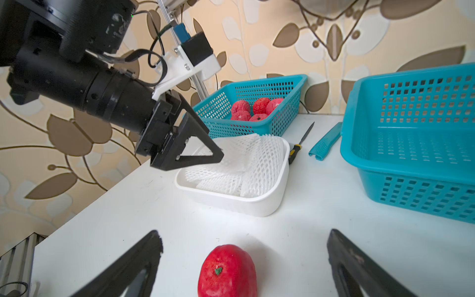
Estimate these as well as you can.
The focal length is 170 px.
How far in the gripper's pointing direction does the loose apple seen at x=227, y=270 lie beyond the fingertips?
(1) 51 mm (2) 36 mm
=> 1
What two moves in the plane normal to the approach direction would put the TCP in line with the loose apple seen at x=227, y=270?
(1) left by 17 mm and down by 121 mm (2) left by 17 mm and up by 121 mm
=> 1
